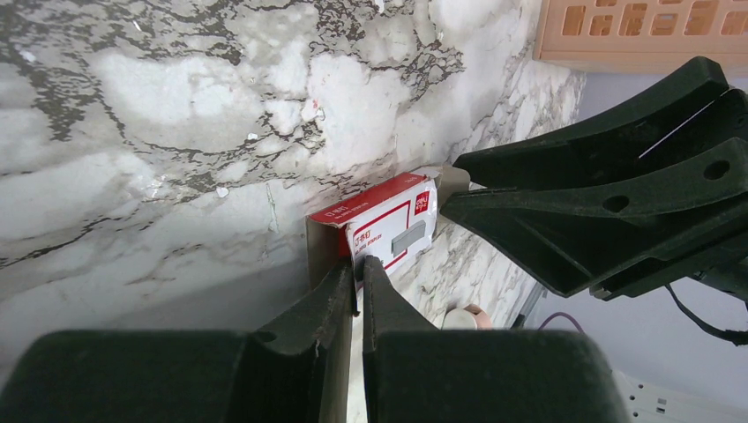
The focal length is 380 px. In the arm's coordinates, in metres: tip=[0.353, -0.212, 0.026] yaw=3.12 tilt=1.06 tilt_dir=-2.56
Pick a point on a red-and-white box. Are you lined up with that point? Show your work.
Red-and-white box: at (380, 224)
Where the gripper would land if lowered straight down: (335, 256)
Gap right in the picture ≈ 0.009 m
Gap up in the picture ≈ 0.015 m
Picture right, in the arm's axes = (cos(yaw), sin(yaw)) = (cos(3.12), sin(3.12)) = (-1.000, 0.022)
Picture up, in the arm's axes = (-sin(yaw), cos(yaw)) = (-0.022, -1.000)
Move = gap right * picture right + gap up * picture up = 0.009 * (-1.000, 0.022) + 0.015 * (-0.022, -1.000) = (-0.009, -0.015) m
Target = tip + move = (0.353, -0.212) + (-0.009, -0.015) = (0.344, -0.227) m
Length of the move = sqrt((-0.009)^2 + (-0.015)^2) = 0.017 m
Lined up (within 0.02 m)? 0.017 < 0.02, so yes
